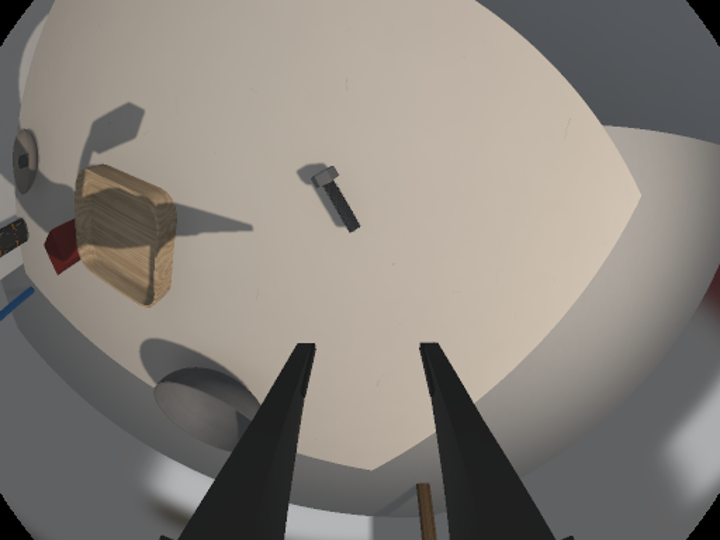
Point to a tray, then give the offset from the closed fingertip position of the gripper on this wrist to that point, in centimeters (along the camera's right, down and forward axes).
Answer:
(125, 232), offset (-28.4, -8.1, 10.3)

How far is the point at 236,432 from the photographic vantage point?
1.134 ft

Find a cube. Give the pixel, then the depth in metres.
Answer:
(66, 246), 0.194 metres

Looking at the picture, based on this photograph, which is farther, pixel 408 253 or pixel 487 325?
pixel 487 325

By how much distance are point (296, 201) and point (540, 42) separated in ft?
1.45

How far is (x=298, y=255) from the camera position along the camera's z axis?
241mm

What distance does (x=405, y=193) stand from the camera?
0.21 meters

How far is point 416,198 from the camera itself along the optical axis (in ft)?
0.71

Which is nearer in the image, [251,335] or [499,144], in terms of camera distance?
[499,144]

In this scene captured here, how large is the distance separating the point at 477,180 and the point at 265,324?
262mm

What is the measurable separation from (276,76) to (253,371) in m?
0.34

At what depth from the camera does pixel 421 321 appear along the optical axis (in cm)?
27.5

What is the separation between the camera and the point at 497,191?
211mm

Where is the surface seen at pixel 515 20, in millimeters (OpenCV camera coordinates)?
(232, -373, 215)

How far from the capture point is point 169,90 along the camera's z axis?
16.4 centimetres

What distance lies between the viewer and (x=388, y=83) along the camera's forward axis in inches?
6.82

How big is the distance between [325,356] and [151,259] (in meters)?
0.24

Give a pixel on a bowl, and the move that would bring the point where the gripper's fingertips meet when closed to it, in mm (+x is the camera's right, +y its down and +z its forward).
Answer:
(206, 409), offset (-261, 197, 223)

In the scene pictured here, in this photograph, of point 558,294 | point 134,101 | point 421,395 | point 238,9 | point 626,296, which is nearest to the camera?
point 238,9

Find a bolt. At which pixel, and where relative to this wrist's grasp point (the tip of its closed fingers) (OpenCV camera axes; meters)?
[336,197], offset (-0.022, -0.094, 0.081)

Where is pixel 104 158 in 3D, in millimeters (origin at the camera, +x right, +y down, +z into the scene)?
(-301, -132, 185)
